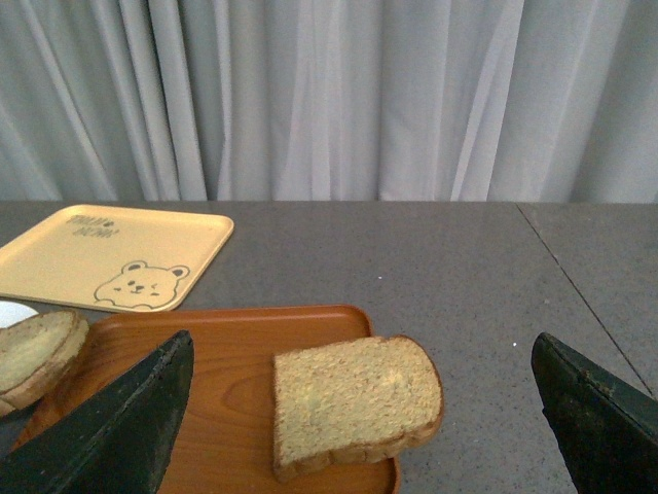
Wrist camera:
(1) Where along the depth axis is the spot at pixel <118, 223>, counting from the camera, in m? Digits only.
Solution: 0.652
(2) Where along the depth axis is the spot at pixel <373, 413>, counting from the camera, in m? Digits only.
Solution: 0.330
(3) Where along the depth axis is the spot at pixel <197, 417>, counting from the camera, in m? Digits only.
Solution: 0.359
